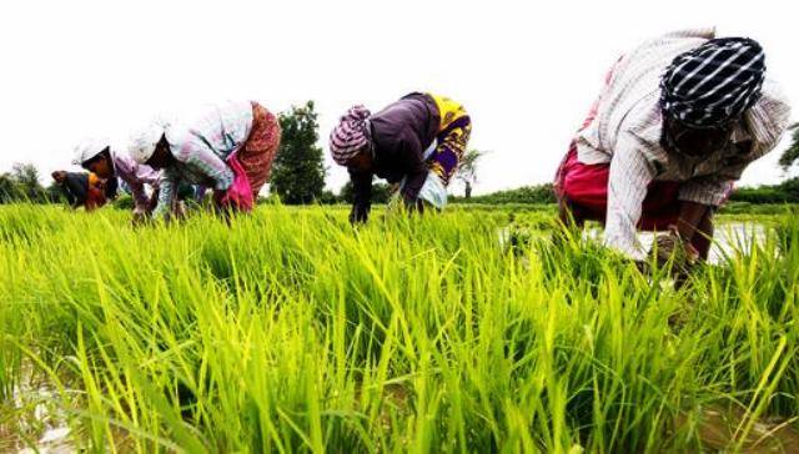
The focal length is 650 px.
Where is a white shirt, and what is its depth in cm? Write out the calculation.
Pixel: (643, 131)
Opposite edges: (608, 178), (773, 81)
Size in pixels = √((773 - 608)² + (178 - 81)²) = 191 px
Physical size ≈ 47.3 cm
Depth = focal length × physical size / size in pixels = 650 × 47.3 / 191 = 161.0 cm
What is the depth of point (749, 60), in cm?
136.7
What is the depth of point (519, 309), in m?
1.092
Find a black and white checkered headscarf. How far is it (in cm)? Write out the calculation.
Pixel: (713, 81)
Opposite edges: (663, 110), (764, 55)
Size in pixels = √((764 - 663)² + (110 - 55)²) = 115 px
Physical size ≈ 24.0 cm
Depth = focal length × physical size / size in pixels = 650 × 24.0 / 115 = 135.7 cm
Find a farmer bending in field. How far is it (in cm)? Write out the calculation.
Pixel: (671, 141)
Opposite edges: (581, 223), (755, 44)
Size in pixels = √((755 - 581)² + (223 - 44)²) = 250 px
Physical size ≈ 59.7 cm
Depth = focal length × physical size / size in pixels = 650 × 59.7 / 250 = 155.2 cm
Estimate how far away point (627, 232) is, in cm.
148.2
